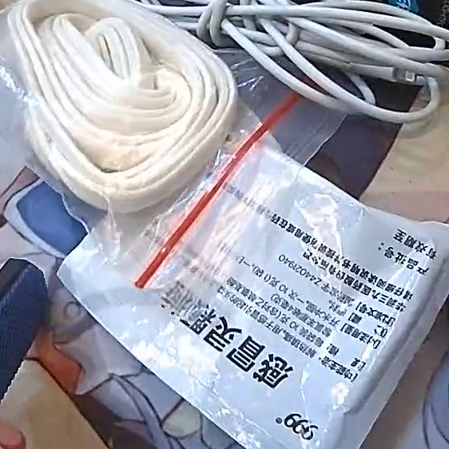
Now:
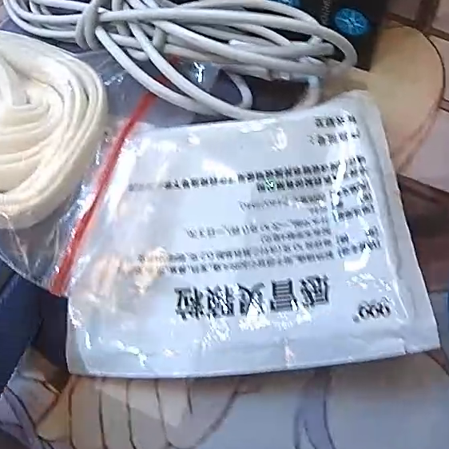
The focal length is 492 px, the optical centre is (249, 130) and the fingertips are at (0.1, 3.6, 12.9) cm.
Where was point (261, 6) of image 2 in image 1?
[387, 10]
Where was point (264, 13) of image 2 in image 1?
[393, 17]
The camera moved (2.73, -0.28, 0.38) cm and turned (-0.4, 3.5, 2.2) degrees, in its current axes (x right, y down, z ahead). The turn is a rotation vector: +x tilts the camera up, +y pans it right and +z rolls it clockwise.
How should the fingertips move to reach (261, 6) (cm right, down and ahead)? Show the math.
In image 1: (387, 10)
Lens distortion: small
Without the rotation = (387, 10) rotated by (0.4, -3.5, -2.2) degrees = (351, 4)
Disparity in x = 351 - 261 = 90 px
Pixels from centre = 351 - 249 = 102 px
Depth = (focal length · move right - pixels from centre · move ahead) / disparity = (492 · 2.73 - 102 · 0.38) / 90 = (1343.16 - 38.76) / 90 = 1304.4 / 90 = 14.5 cm
Right of the camera = (x - centre x) · depth / focal length = (261 - 249) · 14.5 / 492 = 0.4 cm
Down from the camera = (y - centre y) · depth / focal length = (6 - 130) · 14.5 / 492 = -3.7 cm
Offset = (right, down, depth) - fingertips = (0.4, -3.7, 14.5) - (0.1, 3.6, 12.9) = (0.3, -7.3, 1.6) cm
Between the fingers? no
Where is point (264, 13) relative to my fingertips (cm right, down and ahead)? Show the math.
In image 1: (393, 17)
Lens distortion: small
Without the rotation = (393, 17) rotated by (0.4, -3.5, -2.2) degrees = (357, 10)
Disparity in x = 357 - 264 = 93 px
Pixels from centre = 357 - 249 = 108 px
Depth = (focal length · move right - pixels from centre · move ahead) / disparity = (492 · 2.73 - 108 · 0.38) / 93 = (1343.16 - 41.04) / 93 = 1302.12 / 93 = 14.0 cm
Right of the camera = (x - centre x) · depth / focal length = (264 - 249) · 14.0 / 492 = 0.4 cm
Down from the camera = (y - centre y) · depth / focal length = (13 - 130) · 14.0 / 492 = -3.3 cm
Offset = (right, down, depth) - fingertips = (0.4, -3.3, 14.0) - (0.1, 3.6, 12.9) = (0.3, -6.9, 1.1) cm
Between the fingers? no
